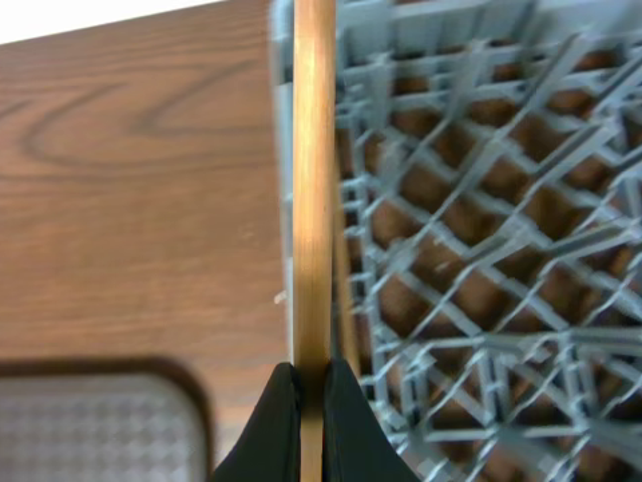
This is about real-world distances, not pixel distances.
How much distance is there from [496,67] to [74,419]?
40.6 centimetres

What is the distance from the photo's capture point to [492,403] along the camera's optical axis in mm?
274

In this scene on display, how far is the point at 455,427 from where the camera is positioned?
276 mm

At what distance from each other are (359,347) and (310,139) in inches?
9.21

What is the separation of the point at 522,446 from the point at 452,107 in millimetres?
219

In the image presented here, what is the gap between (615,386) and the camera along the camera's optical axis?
271mm

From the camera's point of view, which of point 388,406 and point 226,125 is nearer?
point 388,406

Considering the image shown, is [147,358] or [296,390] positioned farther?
[147,358]

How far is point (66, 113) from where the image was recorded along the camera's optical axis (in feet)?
1.19

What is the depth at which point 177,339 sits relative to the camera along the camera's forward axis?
1.038 ft

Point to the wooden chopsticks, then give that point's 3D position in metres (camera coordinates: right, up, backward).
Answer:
(314, 161), at (-0.001, 0.014, -0.076)

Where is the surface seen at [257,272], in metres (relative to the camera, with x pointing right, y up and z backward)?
(-0.047, -0.023, -0.320)

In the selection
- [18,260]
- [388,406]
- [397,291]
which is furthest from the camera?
[18,260]

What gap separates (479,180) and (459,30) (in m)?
0.11

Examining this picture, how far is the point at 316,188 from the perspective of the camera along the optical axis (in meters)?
0.08

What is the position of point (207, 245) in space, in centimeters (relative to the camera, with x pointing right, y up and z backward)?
(-8.7, -0.4, -32.8)

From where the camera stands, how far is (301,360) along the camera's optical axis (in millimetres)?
82

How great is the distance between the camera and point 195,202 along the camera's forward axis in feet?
1.10
